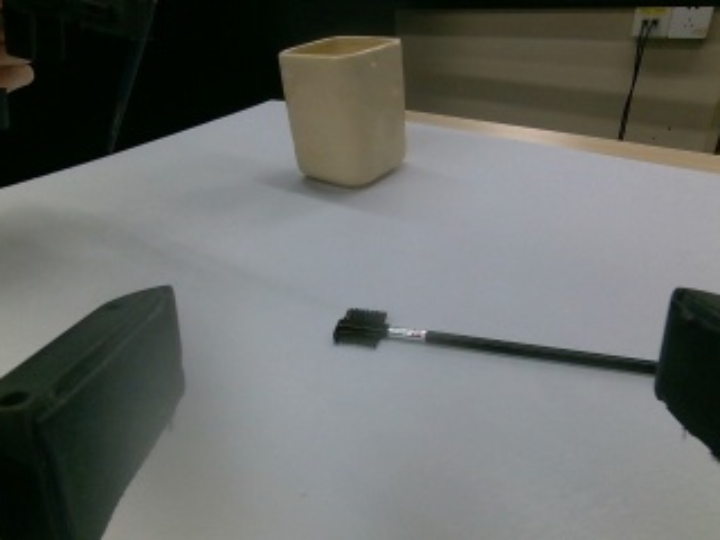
how wide would u say the cup is
Answer:
approx. 9.8cm
What's the camera's distance to the brush at pixel <361, 329>?
Answer:
approx. 26.4cm
What distance separates the cup from the camera?
Answer:
approx. 36.6cm
